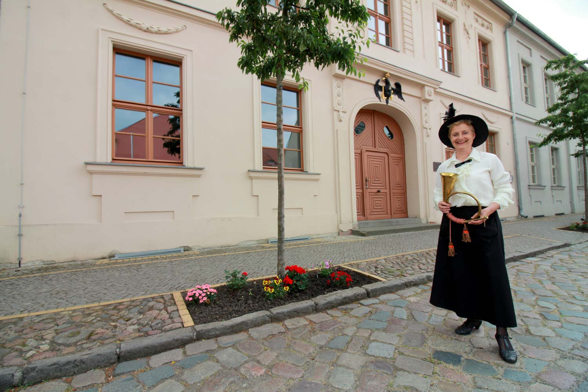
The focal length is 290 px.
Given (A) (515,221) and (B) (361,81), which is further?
(A) (515,221)

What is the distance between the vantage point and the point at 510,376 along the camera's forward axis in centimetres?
190

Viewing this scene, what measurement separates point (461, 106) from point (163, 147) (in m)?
11.1

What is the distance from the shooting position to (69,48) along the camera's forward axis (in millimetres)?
5301

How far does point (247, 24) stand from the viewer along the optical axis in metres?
3.17

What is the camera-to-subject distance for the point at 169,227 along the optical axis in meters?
5.83

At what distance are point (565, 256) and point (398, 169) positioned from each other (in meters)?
5.33

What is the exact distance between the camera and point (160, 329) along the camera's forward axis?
2.46 m

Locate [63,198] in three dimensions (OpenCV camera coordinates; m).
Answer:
(-3.98, 0.04, 5.08)

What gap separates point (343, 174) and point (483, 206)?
5.94 metres

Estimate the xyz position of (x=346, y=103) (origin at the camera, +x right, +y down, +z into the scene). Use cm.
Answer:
(151, -267, 847)

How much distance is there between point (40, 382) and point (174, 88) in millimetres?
5775

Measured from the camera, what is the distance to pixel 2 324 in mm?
2564

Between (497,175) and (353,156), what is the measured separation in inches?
245

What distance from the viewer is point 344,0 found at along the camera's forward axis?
10.4 feet

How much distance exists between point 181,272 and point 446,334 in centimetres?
342

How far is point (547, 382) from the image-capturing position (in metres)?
1.82

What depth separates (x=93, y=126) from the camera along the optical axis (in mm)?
5371

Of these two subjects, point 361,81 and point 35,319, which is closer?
point 35,319

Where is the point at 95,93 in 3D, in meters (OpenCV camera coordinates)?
(-3.65, -1.88, 5.43)

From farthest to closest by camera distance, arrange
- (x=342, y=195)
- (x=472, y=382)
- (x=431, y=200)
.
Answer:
(x=431, y=200), (x=342, y=195), (x=472, y=382)

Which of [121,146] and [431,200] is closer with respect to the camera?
[121,146]

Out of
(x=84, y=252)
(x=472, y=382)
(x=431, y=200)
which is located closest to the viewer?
(x=472, y=382)
